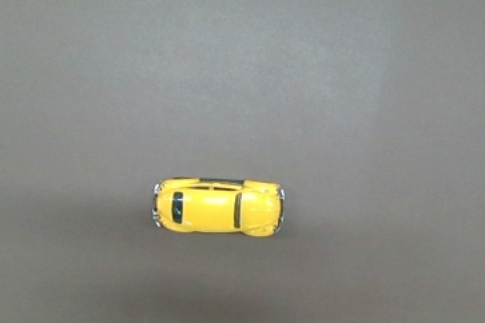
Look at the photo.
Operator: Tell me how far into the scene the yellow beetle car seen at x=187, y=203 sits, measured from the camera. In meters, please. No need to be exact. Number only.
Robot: 0.42
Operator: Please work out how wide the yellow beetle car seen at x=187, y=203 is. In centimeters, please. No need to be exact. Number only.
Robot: 4
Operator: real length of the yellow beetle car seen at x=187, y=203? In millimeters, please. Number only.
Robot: 107
